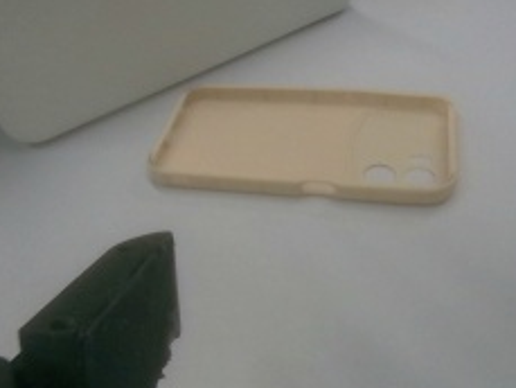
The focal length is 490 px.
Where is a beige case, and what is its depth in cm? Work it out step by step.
Pixel: (336, 143)
Edge pixels: (167, 131), (452, 152)
Span in pixels = sqrt((452 - 167)**2 + (152 - 131)**2) = 286 px
Actual span ~ 16.7 cm
Distance from the camera = focal length * actual span / span in pixels = 490 * 16.7 / 286 = 28.6 cm
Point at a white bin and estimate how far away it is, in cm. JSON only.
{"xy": [68, 32], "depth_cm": 26.4}
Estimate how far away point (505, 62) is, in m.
0.316
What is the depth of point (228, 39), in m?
0.325
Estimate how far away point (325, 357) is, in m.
0.200
